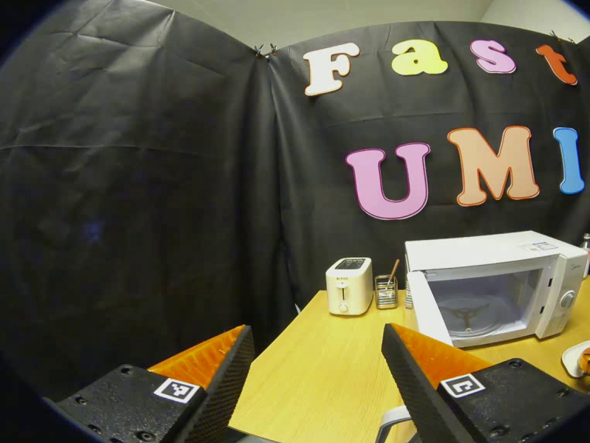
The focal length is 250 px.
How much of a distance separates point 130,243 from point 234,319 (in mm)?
405

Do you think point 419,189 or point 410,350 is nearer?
point 410,350

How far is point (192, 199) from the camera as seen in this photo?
598mm

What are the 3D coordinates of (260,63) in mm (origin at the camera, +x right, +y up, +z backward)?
(-181, 828, -925)

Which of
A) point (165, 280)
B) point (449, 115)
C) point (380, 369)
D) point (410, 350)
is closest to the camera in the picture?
point (410, 350)

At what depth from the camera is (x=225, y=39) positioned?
703 millimetres

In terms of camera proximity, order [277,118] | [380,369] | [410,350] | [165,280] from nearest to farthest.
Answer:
1. [410,350]
2. [380,369]
3. [165,280]
4. [277,118]

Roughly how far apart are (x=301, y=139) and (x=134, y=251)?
0.78 metres

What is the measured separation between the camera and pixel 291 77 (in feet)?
3.11

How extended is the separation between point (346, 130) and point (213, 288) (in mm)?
777

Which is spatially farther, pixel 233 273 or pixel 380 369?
pixel 233 273

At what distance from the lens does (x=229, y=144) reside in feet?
2.41

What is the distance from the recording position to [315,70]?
903mm

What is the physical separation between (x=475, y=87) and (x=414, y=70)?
25.8cm

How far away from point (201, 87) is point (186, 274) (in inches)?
24.31

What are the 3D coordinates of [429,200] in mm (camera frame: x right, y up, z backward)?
(468, 81, -767)

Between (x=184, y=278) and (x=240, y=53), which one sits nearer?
(x=184, y=278)

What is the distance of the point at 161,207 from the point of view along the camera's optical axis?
0.51m

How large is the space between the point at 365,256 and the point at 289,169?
1.630ft

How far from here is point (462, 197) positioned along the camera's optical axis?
0.70 meters

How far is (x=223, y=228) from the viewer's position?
690 millimetres

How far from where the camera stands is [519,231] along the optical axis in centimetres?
60.4

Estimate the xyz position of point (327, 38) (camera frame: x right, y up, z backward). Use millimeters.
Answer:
(130, 992, -863)
